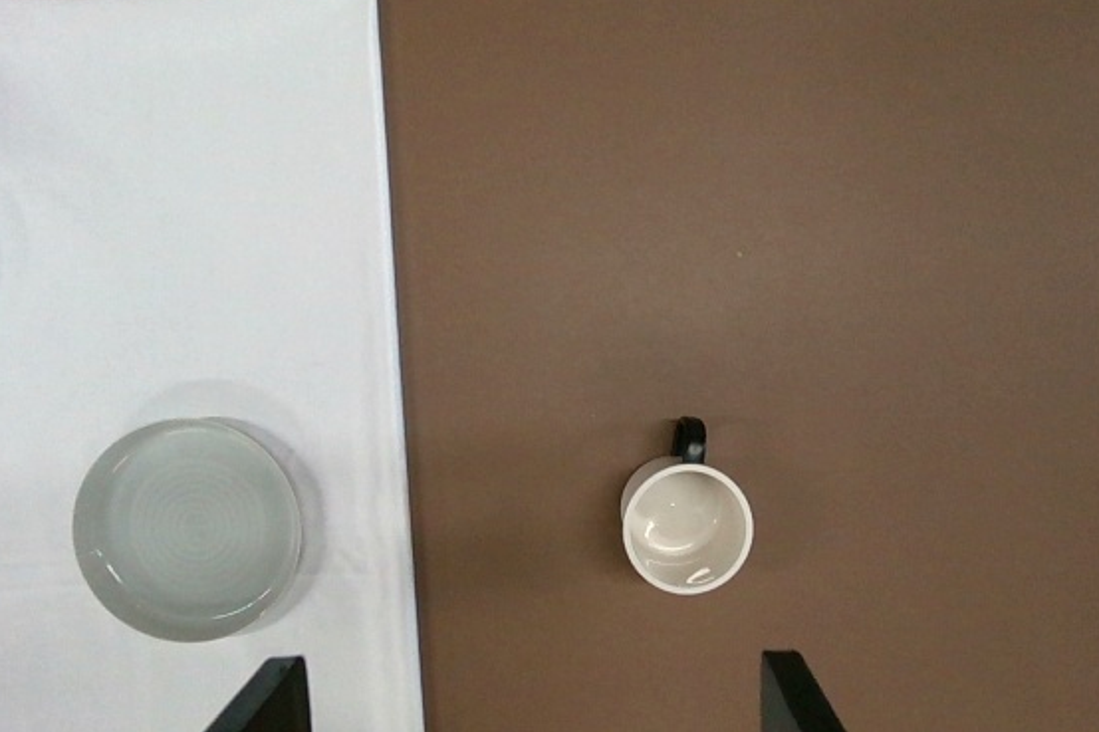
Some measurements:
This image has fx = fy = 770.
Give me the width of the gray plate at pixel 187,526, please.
18.7 centimeters
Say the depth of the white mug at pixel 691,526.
64.2 centimeters
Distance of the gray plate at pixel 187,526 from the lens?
63.1 centimeters
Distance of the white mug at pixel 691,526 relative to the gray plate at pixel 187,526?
41.7 centimeters
